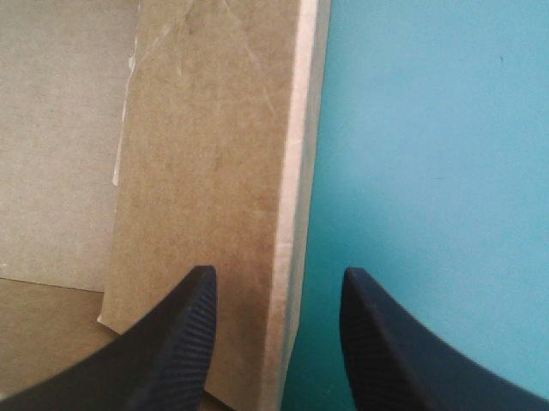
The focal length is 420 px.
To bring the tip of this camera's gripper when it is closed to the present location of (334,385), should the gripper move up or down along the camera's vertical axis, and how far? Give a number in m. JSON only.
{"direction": "down", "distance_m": 0.068}

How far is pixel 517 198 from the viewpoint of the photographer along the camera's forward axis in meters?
0.21

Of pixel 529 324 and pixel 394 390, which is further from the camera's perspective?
pixel 529 324

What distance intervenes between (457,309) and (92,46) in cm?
23.9

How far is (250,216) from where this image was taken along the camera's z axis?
0.13 m

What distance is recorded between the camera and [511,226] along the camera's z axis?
0.675 ft

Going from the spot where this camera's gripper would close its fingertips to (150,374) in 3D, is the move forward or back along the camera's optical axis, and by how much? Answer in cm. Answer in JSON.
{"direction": "back", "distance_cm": 5.4}

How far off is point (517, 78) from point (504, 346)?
129 mm

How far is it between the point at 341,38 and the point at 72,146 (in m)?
0.16

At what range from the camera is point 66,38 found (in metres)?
0.24

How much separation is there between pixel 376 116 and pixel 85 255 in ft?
0.57

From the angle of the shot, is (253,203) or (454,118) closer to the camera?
(253,203)

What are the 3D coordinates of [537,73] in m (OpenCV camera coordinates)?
(0.128, -0.055, 0.207)

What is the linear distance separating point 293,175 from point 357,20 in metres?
0.14

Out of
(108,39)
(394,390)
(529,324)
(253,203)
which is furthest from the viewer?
(108,39)

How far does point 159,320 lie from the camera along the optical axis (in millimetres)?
87

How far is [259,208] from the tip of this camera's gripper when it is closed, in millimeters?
26

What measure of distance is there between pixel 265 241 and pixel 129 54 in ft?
0.54

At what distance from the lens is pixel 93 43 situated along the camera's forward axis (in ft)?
0.79

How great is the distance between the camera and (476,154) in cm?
21.0

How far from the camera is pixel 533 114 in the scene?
20.7cm

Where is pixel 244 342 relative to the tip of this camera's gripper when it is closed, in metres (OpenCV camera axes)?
(-0.010, 0.014, 0.003)

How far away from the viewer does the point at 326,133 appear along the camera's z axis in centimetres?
22.1

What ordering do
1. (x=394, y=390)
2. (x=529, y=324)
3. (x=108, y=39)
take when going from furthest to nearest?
(x=108, y=39)
(x=529, y=324)
(x=394, y=390)

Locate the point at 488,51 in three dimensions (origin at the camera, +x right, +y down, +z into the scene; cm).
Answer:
(10.6, -6.6, 21.1)

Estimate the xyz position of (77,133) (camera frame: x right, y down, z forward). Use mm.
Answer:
(-110, -30, 241)
